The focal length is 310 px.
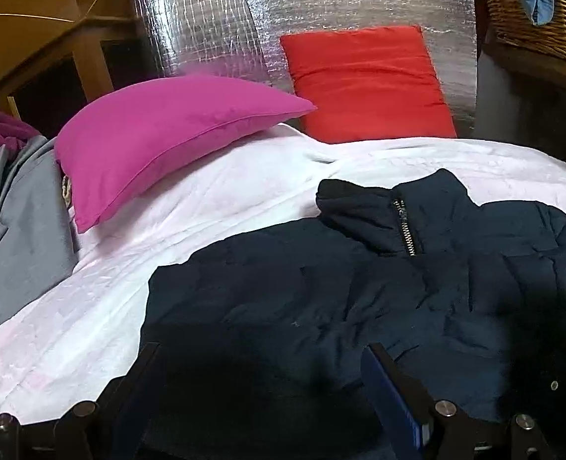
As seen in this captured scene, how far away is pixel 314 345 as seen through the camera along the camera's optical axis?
17.9cm

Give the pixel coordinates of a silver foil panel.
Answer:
(312, 1)

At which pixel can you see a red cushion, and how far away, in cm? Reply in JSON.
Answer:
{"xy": [365, 84], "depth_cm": 67.8}

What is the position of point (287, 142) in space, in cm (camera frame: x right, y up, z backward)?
(0.9, 15.2, -51.8)

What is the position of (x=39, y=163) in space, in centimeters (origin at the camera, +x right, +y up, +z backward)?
(-46.0, 14.5, -44.0)

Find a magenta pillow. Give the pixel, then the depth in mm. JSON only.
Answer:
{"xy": [164, 139], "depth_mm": 373}

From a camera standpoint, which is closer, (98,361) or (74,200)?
(98,361)

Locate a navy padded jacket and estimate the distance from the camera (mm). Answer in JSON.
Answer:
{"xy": [336, 293], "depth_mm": 216}

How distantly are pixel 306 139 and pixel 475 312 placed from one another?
45.4 centimetres

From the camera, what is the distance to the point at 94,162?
350mm

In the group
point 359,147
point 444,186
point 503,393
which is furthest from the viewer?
point 359,147

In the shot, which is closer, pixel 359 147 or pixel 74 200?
pixel 74 200

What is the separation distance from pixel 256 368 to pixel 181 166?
0.34 m

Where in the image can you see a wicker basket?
[560, 27]

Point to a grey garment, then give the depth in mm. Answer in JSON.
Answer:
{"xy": [15, 243], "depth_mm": 363}

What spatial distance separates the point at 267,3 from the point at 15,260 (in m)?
0.82

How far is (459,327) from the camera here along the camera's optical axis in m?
0.16

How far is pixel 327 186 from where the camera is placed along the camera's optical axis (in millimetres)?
352

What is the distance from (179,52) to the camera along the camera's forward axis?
0.73m

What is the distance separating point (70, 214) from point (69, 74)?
434 mm

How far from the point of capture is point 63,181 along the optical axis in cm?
44.9

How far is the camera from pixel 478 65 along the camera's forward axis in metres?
0.70

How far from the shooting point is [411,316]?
17.4 cm
